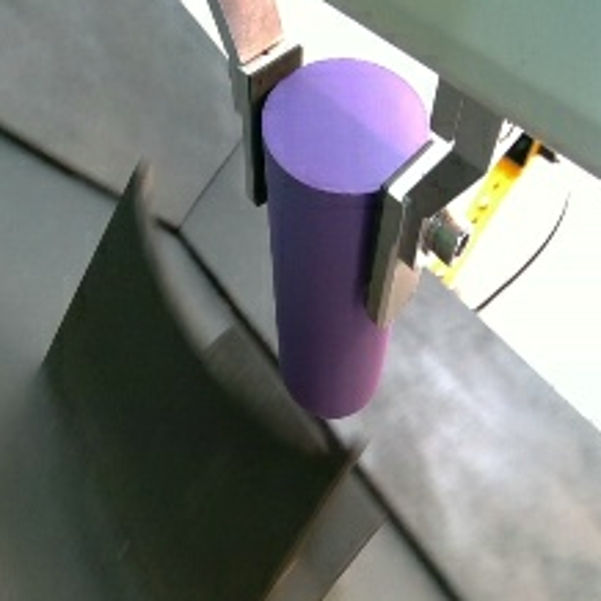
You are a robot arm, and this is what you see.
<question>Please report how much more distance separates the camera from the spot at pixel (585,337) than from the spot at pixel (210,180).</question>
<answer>approx. 197 millimeters</answer>
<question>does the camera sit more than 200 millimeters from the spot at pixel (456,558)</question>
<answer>yes</answer>
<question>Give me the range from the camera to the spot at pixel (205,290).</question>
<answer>approx. 413 millimeters</answer>
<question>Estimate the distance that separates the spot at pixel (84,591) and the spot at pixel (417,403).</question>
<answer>approx. 301 millimeters</answer>
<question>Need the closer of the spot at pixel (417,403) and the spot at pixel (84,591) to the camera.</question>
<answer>the spot at pixel (84,591)</answer>
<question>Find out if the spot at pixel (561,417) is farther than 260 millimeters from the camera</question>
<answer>yes</answer>
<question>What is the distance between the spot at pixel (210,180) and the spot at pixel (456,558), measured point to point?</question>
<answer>approx. 398 millimeters</answer>
